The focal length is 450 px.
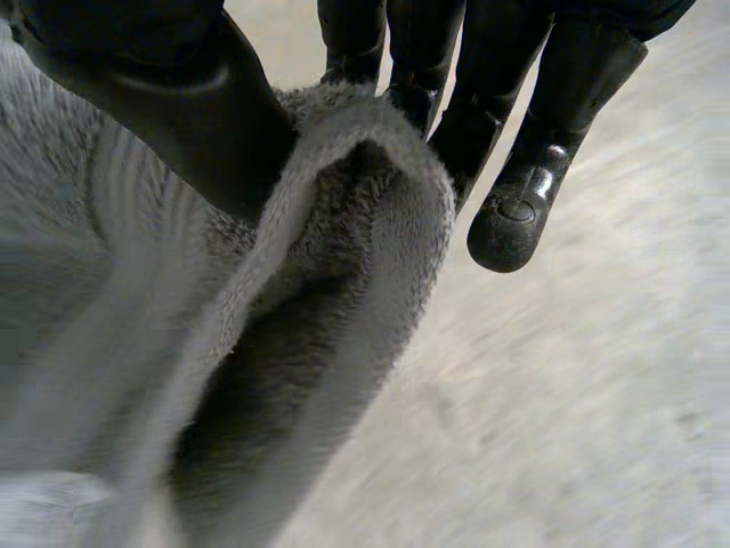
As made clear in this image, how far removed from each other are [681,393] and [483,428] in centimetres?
26.6

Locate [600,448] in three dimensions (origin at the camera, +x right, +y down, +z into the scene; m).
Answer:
(0.290, 0.215, 0.539)

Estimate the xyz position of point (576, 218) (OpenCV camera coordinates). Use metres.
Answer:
(0.317, -0.076, 0.658)

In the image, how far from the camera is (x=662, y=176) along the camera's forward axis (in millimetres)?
692

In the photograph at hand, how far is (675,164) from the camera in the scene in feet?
2.298

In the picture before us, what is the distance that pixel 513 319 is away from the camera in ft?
1.952

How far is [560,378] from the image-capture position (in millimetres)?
567

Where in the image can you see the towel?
[330, 297]

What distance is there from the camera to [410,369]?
1.842ft

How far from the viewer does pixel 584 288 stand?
0.617 m

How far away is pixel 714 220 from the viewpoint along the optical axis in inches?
26.13

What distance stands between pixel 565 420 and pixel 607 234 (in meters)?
0.279

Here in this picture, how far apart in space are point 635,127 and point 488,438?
0.560m

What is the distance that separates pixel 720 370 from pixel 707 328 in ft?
0.185

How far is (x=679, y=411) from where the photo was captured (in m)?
0.559
